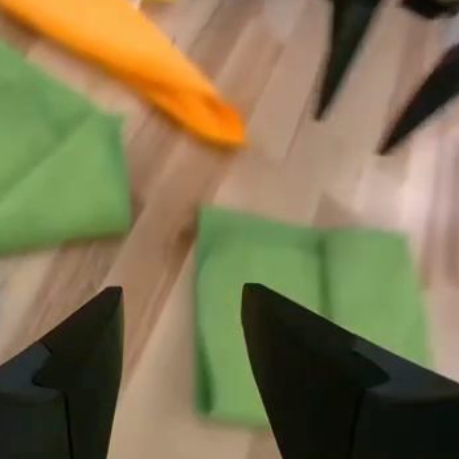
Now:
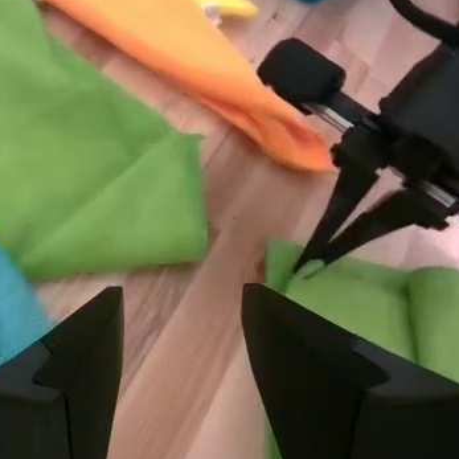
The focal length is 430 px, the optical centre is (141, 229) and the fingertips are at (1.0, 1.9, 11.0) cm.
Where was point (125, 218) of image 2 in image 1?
[53, 197]
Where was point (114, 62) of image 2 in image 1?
[38, 48]
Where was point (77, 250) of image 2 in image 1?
[9, 230]
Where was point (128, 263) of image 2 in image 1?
[60, 239]
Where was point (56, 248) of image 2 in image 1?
out of view
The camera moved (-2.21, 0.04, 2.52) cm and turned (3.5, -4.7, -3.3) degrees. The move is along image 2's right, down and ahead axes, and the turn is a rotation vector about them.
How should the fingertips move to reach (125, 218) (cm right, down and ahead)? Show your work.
Match in image 1: (53, 197)
Lens distortion: small
Without the rotation = (53, 197) rotated by (-3.5, 4.7, 3.3) degrees = (91, 220)
Shift in x = 91 - 125 = -34 px
Pixels from centre = 91 - 141 = -50 px
Depth = (focal length * move right - pixels from centre * move ahead) / shift = (430 * (-2.21) - (-50) * 2.52) / (-34) = (-950.3 - (-126)) / (-34) = -824.3 / (-34) = 24.2 cm
Right of the camera = (x - centre x) * depth / focal length = (125 - 141) * 24.2 / 430 = -0.9 cm
Down from the camera = (y - centre y) * depth / focal length = (218 - 229) * 24.2 / 430 = -0.6 cm
Offset = (right, down, depth) - fingertips = (-0.9, -0.6, 24.2) - (1.0, 1.9, 11.0) = (-1.9, -2.5, 13.2) cm
Between the fingers? no
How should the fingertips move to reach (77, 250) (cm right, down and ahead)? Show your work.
Match in image 1: (9, 230)
Lens distortion: small
Without the rotation = (9, 230) rotated by (-3.5, 4.7, 3.3) degrees = (46, 250)
Shift in x = 46 - 77 = -31 px
Pixels from centre = 46 - 141 = -95 px
Depth = (focal length * move right - pixels from centre * move ahead) / shift = (430 * (-2.21) - (-95) * 2.52) / (-31) = (-950.3 - (-239.4)) / (-31) = -710.9 / (-31) = 22.9 cm
Right of the camera = (x - centre x) * depth / focal length = (77 - 141) * 22.9 / 430 = -3.4 cm
Down from the camera = (y - centre y) * depth / focal length = (250 - 229) * 22.9 / 430 = 1.1 cm
Offset = (right, down, depth) - fingertips = (-3.4, 1.1, 22.9) - (1.0, 1.9, 11.0) = (-4.4, -0.8, 11.9) cm
Between the fingers? no
